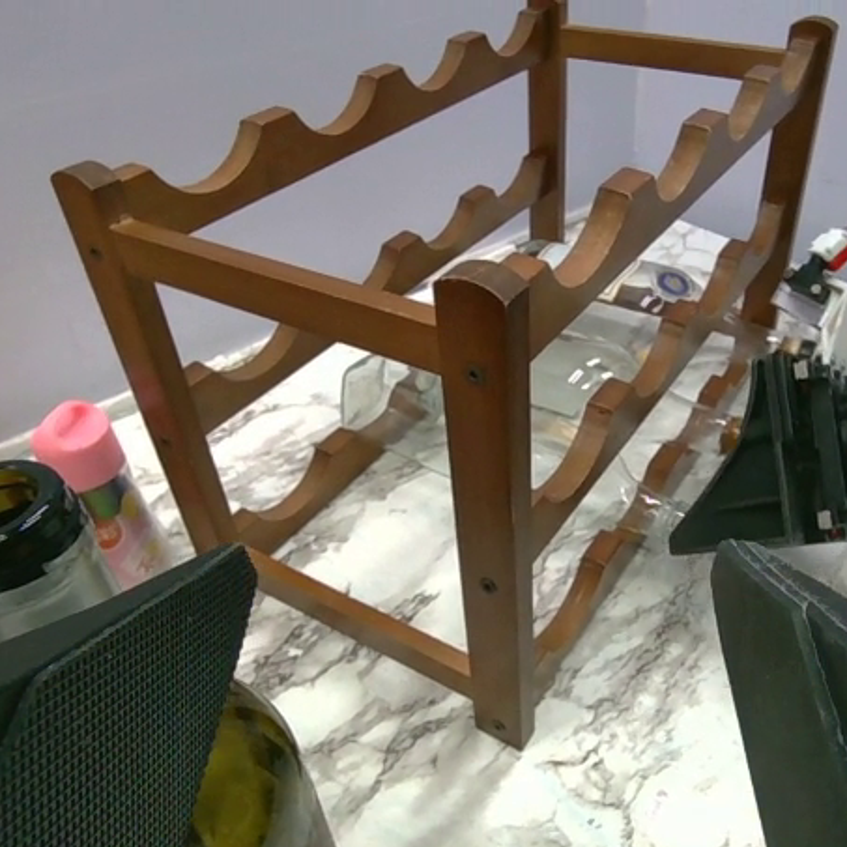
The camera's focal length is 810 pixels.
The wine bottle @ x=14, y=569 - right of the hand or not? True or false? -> false
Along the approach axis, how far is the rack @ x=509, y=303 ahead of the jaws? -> About 12.3 centimeters along the axis.
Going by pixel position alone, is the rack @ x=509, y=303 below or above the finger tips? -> In the 2D image, the rack @ x=509, y=303 is above the finger tips.
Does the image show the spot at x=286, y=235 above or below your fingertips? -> The spot at x=286, y=235 appears above the fingertips in the image.
